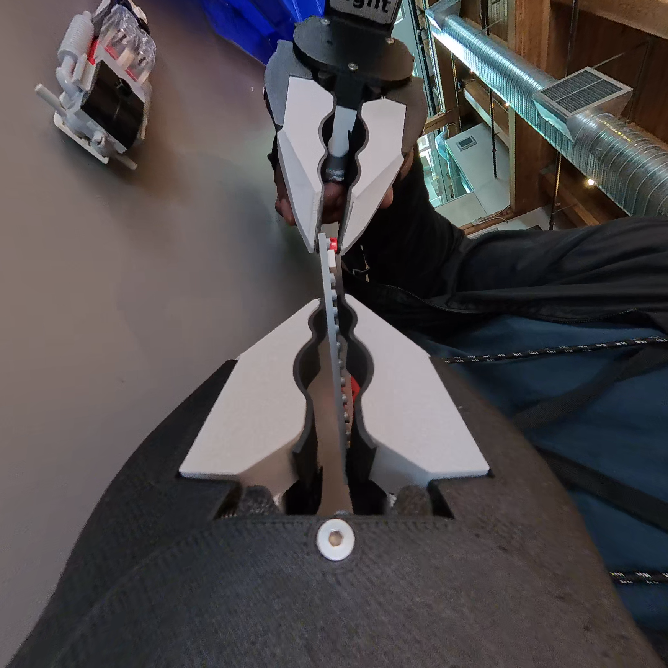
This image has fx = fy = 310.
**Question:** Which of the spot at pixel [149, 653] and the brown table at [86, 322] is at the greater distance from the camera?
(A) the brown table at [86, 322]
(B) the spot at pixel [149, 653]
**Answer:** A

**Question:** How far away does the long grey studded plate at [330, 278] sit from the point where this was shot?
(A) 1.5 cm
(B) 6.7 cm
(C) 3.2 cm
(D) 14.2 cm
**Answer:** D

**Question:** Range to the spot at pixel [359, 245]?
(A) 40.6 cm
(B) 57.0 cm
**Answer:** A

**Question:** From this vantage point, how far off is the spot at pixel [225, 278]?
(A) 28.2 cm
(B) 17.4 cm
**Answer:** B

